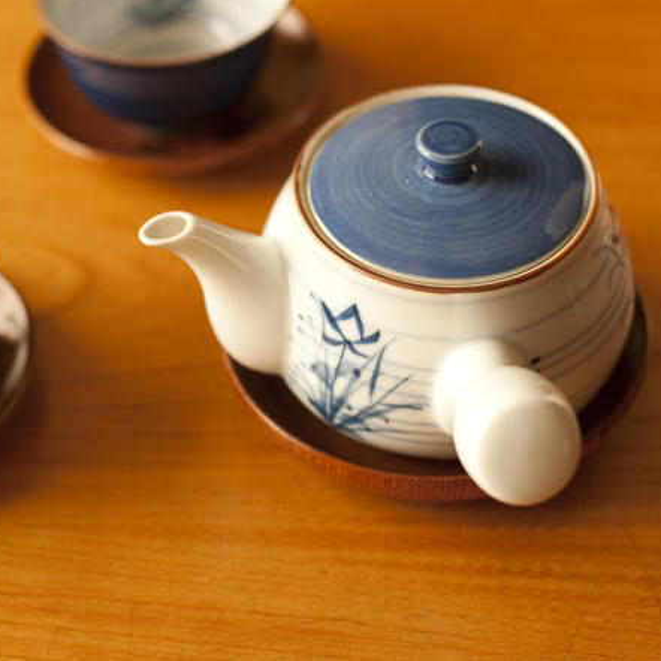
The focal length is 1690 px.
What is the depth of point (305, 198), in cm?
52.3
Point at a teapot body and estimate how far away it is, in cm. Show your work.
Location: (416, 329)
Endpoints: (284, 344), (631, 308)
Size in pixels = √((631 - 284)² + (344 - 308)²) = 349 px
Actual size ≈ 10.5 cm
Depth = focal length × actual size / size in pixels = 1690 × 10.5 / 349 = 50.8 cm
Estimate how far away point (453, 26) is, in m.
0.733
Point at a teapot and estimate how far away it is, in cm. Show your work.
Location: (429, 283)
Endpoints: (169, 211), (618, 350)
Size in pixels = √((618 - 169)² + (350 - 211)²) = 470 px
Actual size ≈ 14.1 cm
Depth = focal length × actual size / size in pixels = 1690 × 14.1 / 470 = 50.7 cm
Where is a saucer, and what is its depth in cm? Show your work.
Location: (410, 467)
Endpoints: (287, 446), (634, 398)
Size in pixels = √((634 - 287)² + (446 - 398)²) = 350 px
Actual size ≈ 11.1 cm
Depth = focal length × actual size / size in pixels = 1690 × 11.1 / 350 = 53.6 cm
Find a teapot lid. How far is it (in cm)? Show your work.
Location: (446, 186)
Endpoints: (296, 180), (595, 192)
Size in pixels = √((595 - 296)² + (192 - 180)²) = 299 px
Actual size ≈ 9.1 cm
Depth = focal length × actual size / size in pixels = 1690 × 9.1 / 299 = 51.4 cm
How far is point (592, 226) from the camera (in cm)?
50.7
